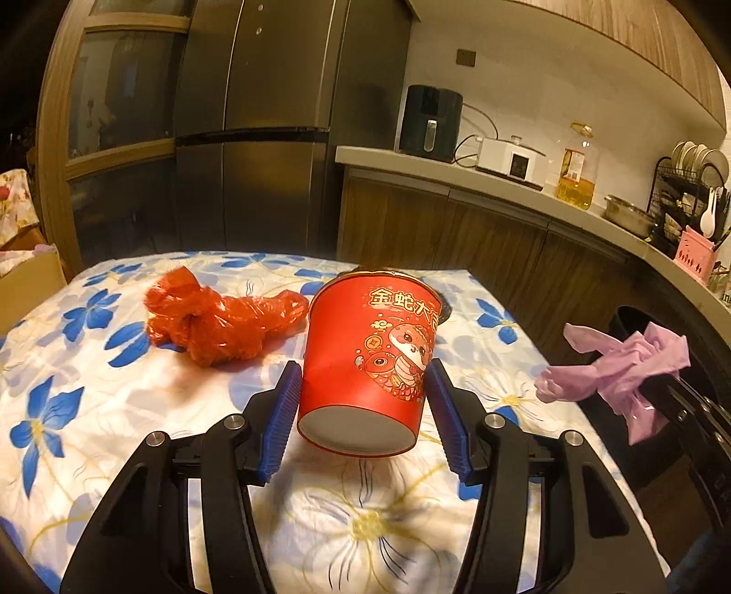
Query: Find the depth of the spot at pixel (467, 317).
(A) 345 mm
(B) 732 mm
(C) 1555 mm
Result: (A) 345 mm
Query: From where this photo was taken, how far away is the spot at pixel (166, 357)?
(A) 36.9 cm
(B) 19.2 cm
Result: (B) 19.2 cm
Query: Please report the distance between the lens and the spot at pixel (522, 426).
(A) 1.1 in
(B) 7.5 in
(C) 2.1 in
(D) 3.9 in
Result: (B) 7.5 in
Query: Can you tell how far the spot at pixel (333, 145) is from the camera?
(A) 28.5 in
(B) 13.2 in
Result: (A) 28.5 in
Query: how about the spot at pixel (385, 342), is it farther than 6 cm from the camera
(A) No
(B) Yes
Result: (B) Yes
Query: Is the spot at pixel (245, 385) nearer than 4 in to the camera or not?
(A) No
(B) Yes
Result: (A) No
